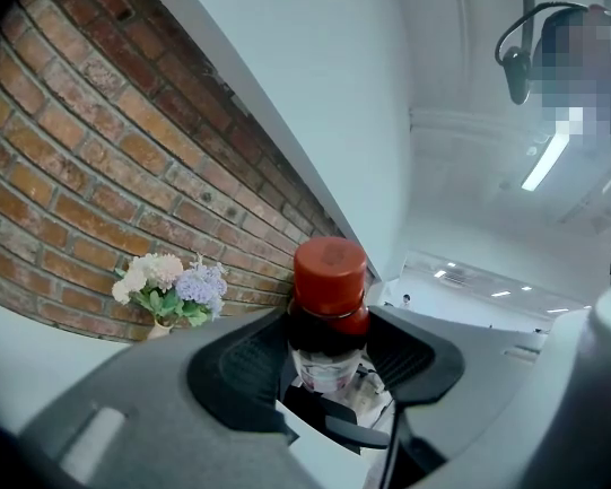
[INFO] depth order the surface at (447,274) vs the surface at (282,121) - farther: surface at (447,274)
[INFO] the bottle depth (inches): 2.8
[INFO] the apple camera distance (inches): Not in the image
